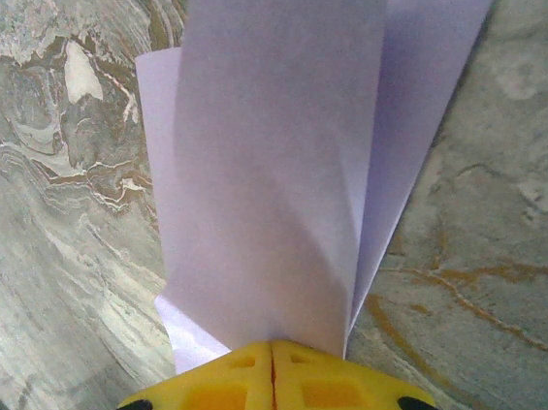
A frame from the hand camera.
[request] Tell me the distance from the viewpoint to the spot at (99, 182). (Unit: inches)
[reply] 4.9 inches
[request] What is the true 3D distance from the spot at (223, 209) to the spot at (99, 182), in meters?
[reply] 0.063 meters
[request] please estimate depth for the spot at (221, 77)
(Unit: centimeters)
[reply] 7.6 centimeters
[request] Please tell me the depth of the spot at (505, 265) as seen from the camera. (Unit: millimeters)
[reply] 56 millimeters
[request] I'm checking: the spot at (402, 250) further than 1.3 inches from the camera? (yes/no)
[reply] Yes
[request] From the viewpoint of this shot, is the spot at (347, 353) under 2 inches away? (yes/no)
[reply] No
